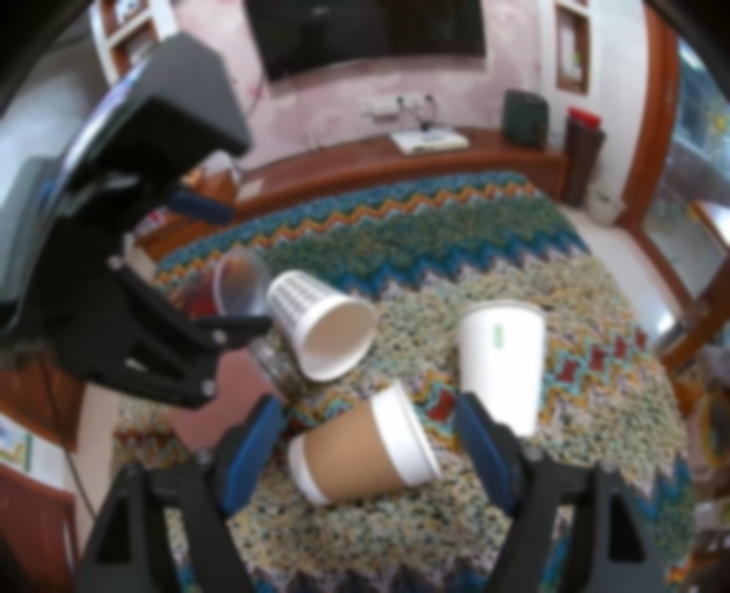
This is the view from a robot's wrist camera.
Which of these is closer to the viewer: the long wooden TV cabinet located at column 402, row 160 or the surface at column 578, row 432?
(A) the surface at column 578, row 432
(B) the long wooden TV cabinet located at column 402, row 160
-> A
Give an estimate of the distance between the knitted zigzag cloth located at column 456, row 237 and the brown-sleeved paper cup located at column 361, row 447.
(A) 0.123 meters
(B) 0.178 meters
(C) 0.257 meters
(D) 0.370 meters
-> C
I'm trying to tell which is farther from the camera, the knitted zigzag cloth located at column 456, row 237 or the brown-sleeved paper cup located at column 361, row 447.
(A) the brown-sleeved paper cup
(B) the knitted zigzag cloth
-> B
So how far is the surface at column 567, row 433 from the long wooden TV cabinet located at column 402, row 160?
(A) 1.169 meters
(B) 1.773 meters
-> A
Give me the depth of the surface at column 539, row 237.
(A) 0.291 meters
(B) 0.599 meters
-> A
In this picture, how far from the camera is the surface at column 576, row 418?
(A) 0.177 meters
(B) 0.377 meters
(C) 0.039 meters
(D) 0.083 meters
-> A
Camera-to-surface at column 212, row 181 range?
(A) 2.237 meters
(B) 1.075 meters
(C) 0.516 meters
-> B
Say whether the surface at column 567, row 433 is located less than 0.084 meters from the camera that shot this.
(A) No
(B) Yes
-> A
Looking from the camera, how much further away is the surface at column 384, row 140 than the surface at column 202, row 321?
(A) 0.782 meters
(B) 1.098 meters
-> B
